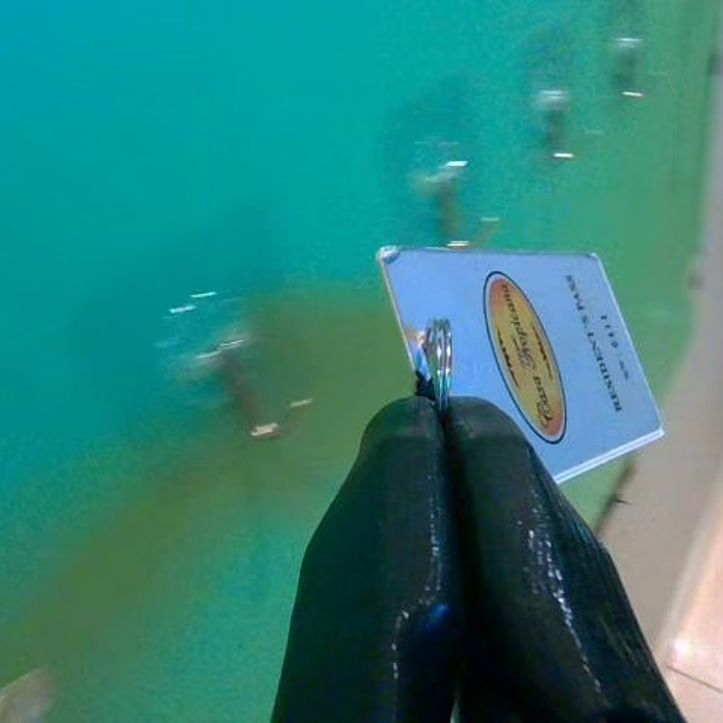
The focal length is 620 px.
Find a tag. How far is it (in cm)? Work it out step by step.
Pixel: (544, 350)
Edge pixels: (482, 250), (569, 476)
Size in pixels = sqrt((569 - 482)^2 + (476 - 250)^2) = 242 px
True size: about 5.5 cm
Depth = focal length * true size / size in pixels = 620 * 5.5 / 242 = 14.1 cm
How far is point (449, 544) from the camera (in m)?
0.064
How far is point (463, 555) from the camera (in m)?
0.065
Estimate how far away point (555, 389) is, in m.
0.145
